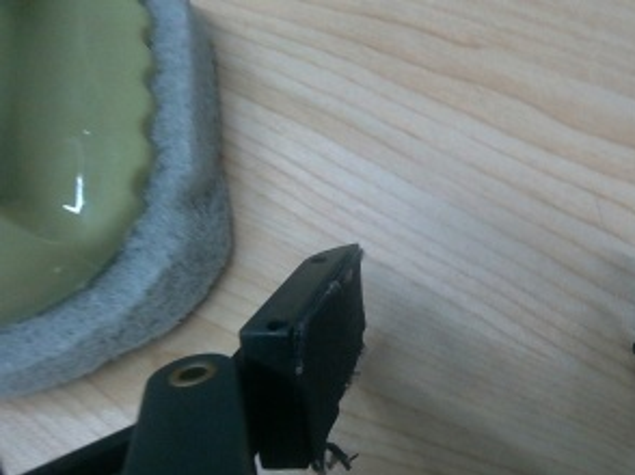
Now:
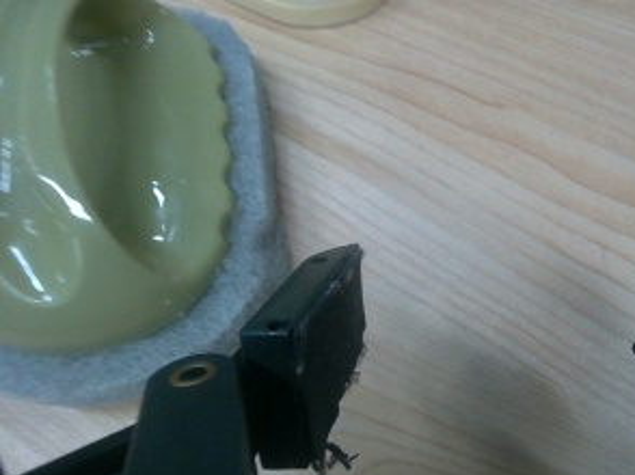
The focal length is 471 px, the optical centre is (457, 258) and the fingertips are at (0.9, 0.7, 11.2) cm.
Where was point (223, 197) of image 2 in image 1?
[139, 150]
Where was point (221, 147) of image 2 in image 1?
[141, 96]
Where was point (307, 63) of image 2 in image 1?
[260, 13]
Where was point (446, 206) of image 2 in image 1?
[413, 158]
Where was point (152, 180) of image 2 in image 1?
[47, 129]
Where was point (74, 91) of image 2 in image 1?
out of view
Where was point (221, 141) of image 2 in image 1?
[141, 89]
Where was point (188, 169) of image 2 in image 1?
[96, 118]
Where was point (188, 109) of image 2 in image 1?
[104, 54]
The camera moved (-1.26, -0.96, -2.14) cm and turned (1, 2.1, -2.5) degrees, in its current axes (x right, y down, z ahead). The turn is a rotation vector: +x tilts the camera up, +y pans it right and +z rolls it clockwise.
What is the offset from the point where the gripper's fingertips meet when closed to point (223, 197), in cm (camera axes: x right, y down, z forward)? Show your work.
In image 1: (139, 150)
Lens distortion: small
With the camera's turn undone = (139, 150) rotated by (-1, -2.1, 2.5) degrees = (120, 142)
Parallax in x = 120 − 223 = -103 px
Pixels from centre = 120 − 457 = -337 px
Depth = (focal length × move right − pixels from centre × move ahead) ÷ parallax = (471 × (-1.26) − (-337) × (-2.14)) ÷ (-103) = (-593.46 − 721.18) ÷ (-103) = -1314.64 ÷ (-103) = 12.8 cm
Right of the camera = (x − centre x) × depth ÷ focal length = (223 − 457) × 12.8 ÷ 471 = -6.4 cm
Down from the camera = (y − centre y) × depth ÷ focal length = (197 − 258) × 12.8 ÷ 471 = -1.7 cm
Offset = (right, down, depth) − fingertips = (-6.4, -1.7, 12.8) − (0.9, 0.7, 11.2) = (-7.3, -2.4, 1.6) cm
Between the fingers? no
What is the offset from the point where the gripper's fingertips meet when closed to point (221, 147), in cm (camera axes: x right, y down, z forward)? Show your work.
In image 1: (141, 96)
Lens distortion: small
With the camera's turn undone = (141, 96) rotated by (-1, -2.1, 2.5) degrees = (125, 87)
Parallax in x = 125 − 221 = -96 px
Pixels from centre = 125 − 457 = -332 px
Depth = (focal length × move right − pixels from centre × move ahead) ÷ parallax = (471 × (-1.26) − (-332) × (-2.14)) ÷ (-96) = (-593.46 − 710.48) ÷ (-96) = -1303.94 ÷ (-96) = 13.6 cm
Right of the camera = (x − centre x) × depth ÷ focal length = (221 − 457) × 13.6 ÷ 471 = -6.8 cm
Down from the camera = (y − centre y) × depth ÷ focal length = (147 − 258) × 13.6 ÷ 471 = -3.2 cm
Offset = (right, down, depth) − fingertips = (-6.8, -3.2, 13.6) − (0.9, 0.7, 11.2) = (-7.7, -3.9, 2.4) cm
Between the fingers? no
